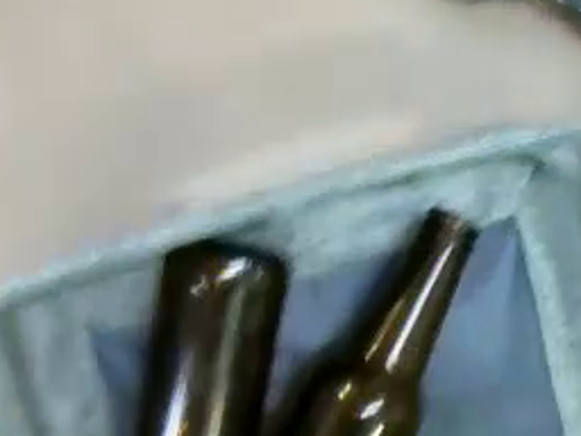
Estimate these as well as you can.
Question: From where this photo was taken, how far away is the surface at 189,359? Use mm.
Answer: 329 millimeters

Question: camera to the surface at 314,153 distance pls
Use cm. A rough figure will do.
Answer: 39 centimeters

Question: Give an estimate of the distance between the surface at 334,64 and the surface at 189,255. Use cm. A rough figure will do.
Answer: 13 centimeters

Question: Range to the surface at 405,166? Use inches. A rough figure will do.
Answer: 12 inches

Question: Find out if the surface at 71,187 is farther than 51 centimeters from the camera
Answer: No

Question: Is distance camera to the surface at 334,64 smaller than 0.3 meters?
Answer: No

